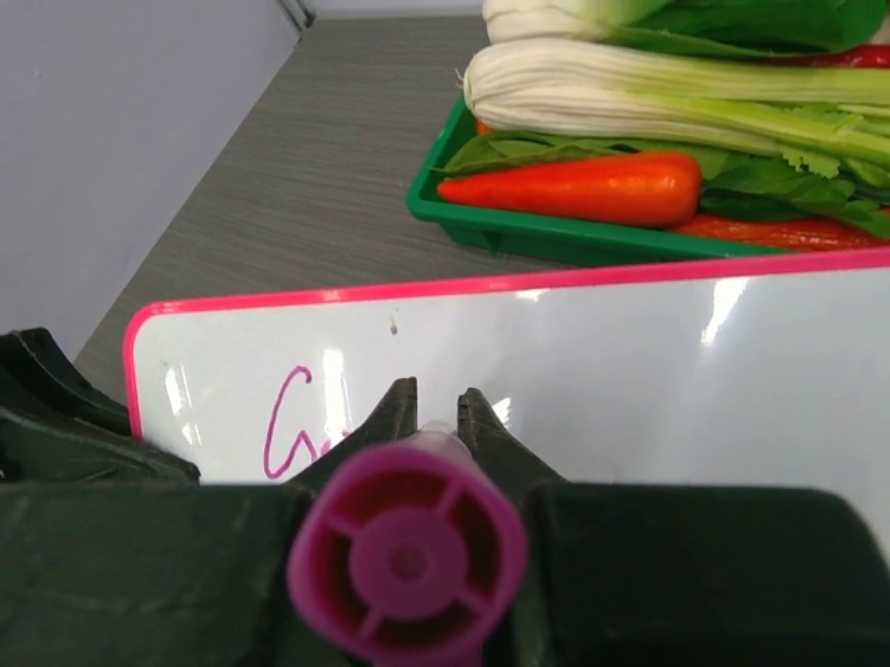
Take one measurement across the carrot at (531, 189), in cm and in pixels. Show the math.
Physical size: about 17.2 cm
Opposite edges: (438, 189), (700, 189)
Apparent size = 700 - 438 = 262 px
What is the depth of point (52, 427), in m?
0.234
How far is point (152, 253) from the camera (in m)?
0.604
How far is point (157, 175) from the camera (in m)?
0.651
